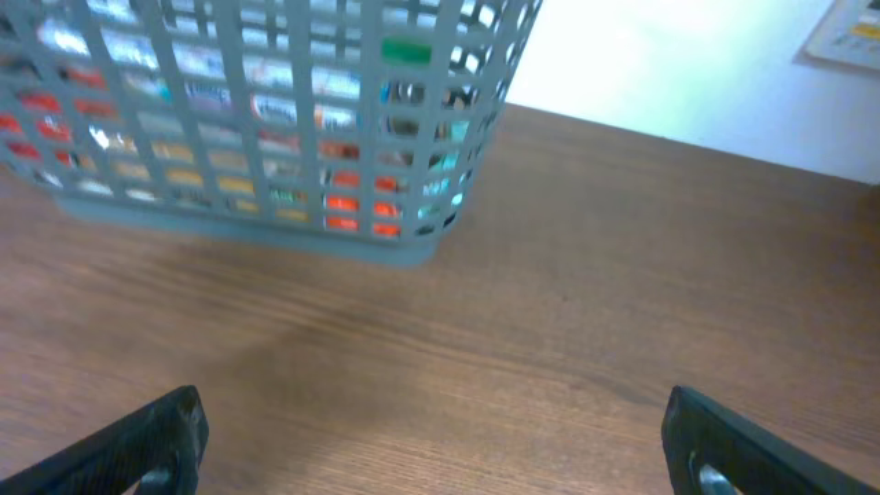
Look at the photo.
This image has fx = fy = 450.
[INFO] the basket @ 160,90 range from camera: 25.9 centimeters
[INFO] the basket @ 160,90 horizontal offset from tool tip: Left: 16.3 centimeters
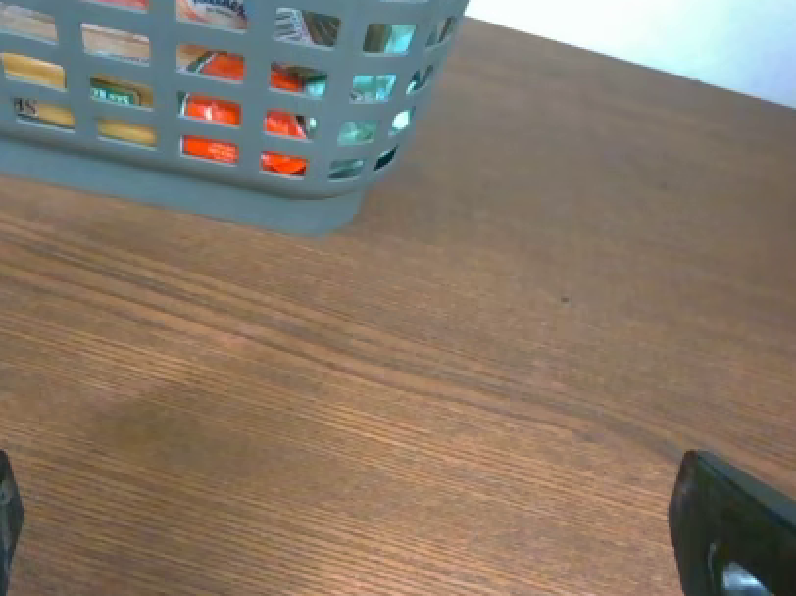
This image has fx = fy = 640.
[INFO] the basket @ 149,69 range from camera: 25.9 centimeters
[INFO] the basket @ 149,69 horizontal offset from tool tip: Left: 8.2 centimeters
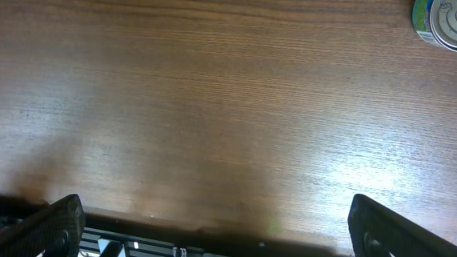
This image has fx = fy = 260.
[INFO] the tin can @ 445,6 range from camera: 21.2 centimeters
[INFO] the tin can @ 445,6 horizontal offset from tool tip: Right: 18.6 centimeters
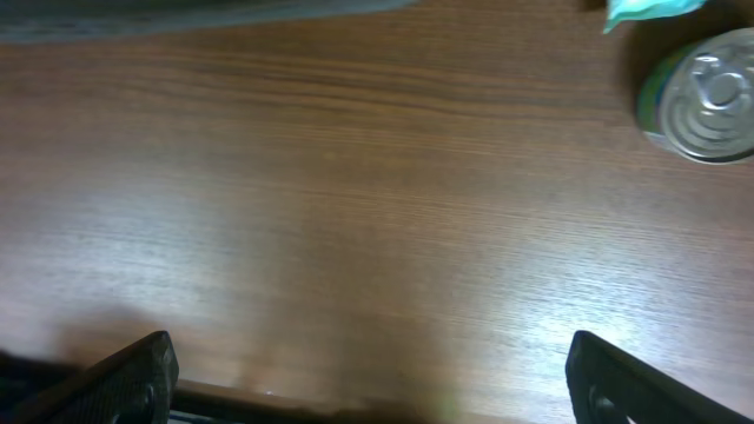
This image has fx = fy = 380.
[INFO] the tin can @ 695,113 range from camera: 22.8 centimeters
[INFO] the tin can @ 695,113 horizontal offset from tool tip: Right: 19.3 centimeters
